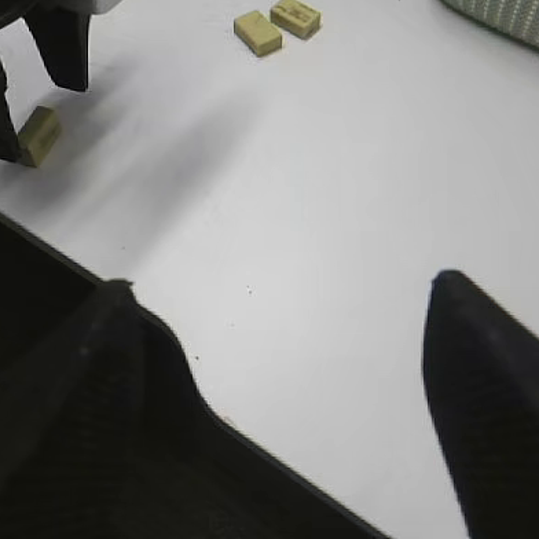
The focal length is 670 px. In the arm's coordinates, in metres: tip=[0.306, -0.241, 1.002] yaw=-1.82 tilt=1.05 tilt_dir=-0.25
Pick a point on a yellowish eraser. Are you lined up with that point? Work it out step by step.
Yellowish eraser: at (257, 33)
Where the gripper would land, going straight down: (282, 534)
Error right in the image ~ -0.014 m
Error up in the image ~ 0.312 m
Image right, in the arm's axes = (cos(yaw), sin(yaw)) = (cos(-1.82), sin(-1.82)) = (-0.247, -0.969)
Image up, in the arm's axes = (-sin(yaw), cos(yaw)) = (0.969, -0.247)
Move = error right * image right + error up * image up = -0.014 * (-0.247, -0.969) + 0.312 * (0.969, -0.247) = (0.306, -0.063) m
Target = tip + move = (0.306, -0.241) + (0.306, -0.063) = (0.612, -0.304) m
Length of the move = sqrt(0.306**2 + (-0.063)**2) = 0.312 m
Lined up (within 0.02 m)? 0.312 >= 0.02, so no
